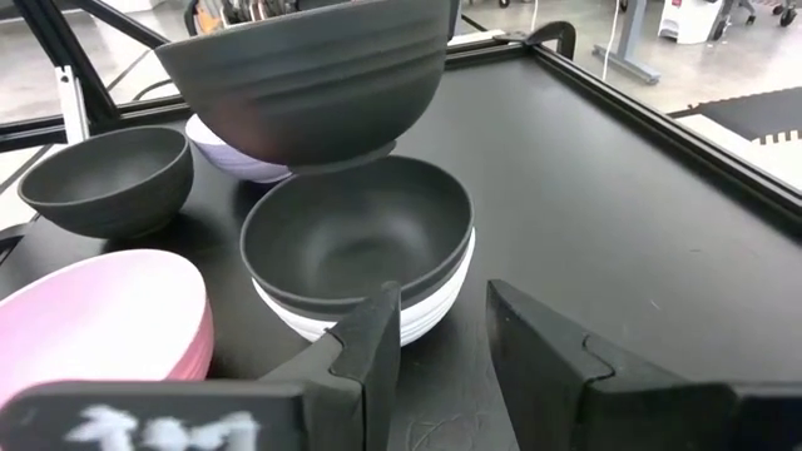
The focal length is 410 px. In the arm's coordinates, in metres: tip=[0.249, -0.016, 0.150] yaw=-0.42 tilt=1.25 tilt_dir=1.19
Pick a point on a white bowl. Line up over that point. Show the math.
White bowl: pixel (426, 307)
Spot straight below the gripper: below the picture
Offset right in the picture ≈ -0.008 m
Offset up in the picture ≈ 0.075 m
Picture right, in the arm's axes = (cos(yaw), sin(yaw)) = (cos(-0.42), sin(-0.42)) = (0.913, -0.408)
Picture up, in the arm's axes = (-sin(yaw), cos(yaw)) = (0.408, 0.913)
Move = offset right × picture right + offset up × picture up = -0.008 × (0.913, -0.408) + 0.075 × (0.408, 0.913) = (0.023, 0.072) m
New position = tip + move = (0.249, -0.016) + (0.023, 0.072) = (0.272, 0.056) m
Length of the move = √(0.023² + 0.072²) = 0.076 m
Lined up before the move (within 0.02 m)? 0.076 ≥ 0.02, so no
